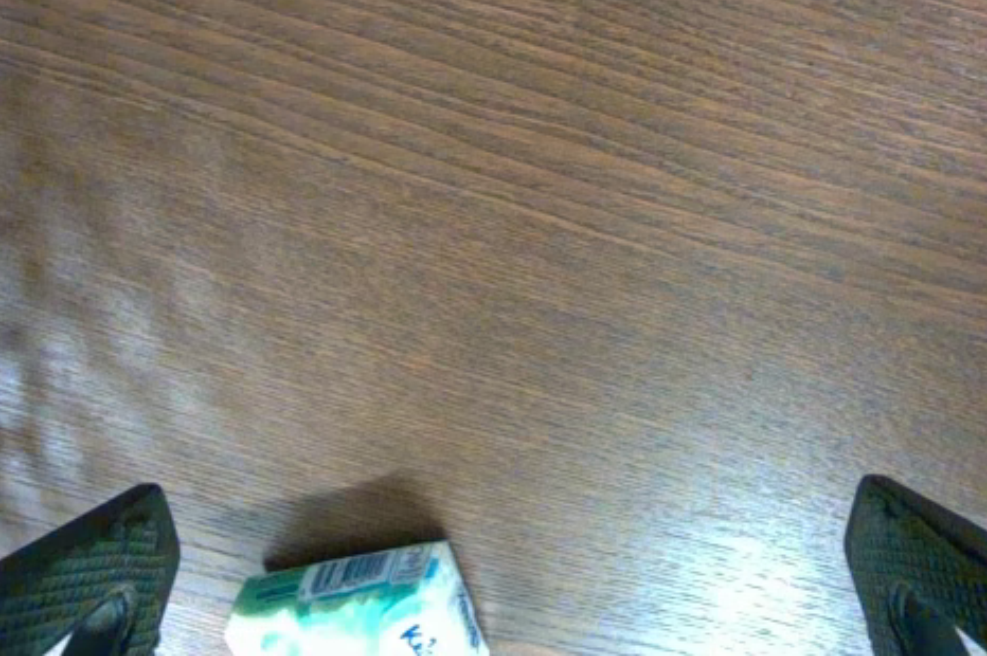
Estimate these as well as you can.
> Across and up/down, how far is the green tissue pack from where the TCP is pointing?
41 mm to the left, 111 mm down.
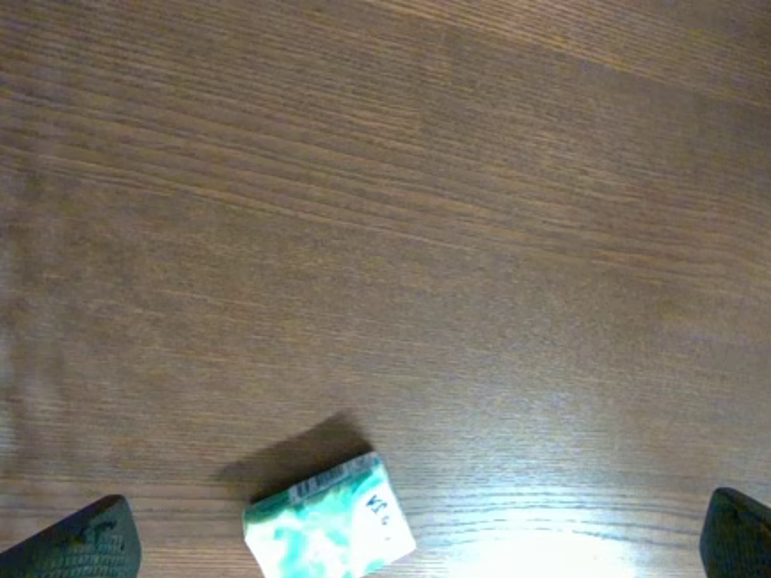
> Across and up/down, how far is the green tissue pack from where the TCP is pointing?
47 mm to the left, 143 mm down.
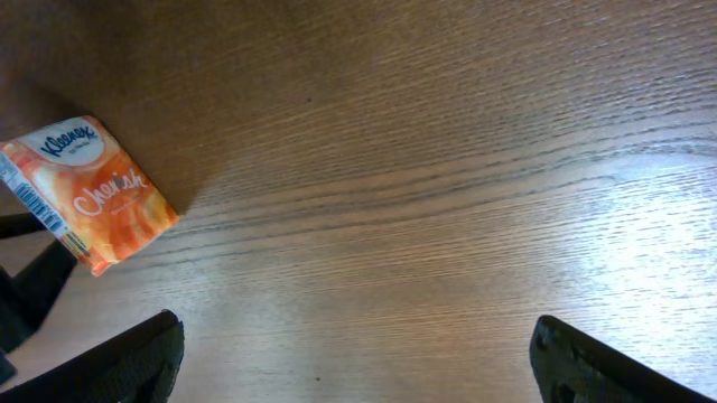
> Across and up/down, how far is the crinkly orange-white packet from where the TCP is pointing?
146 mm to the left, 4 mm up.
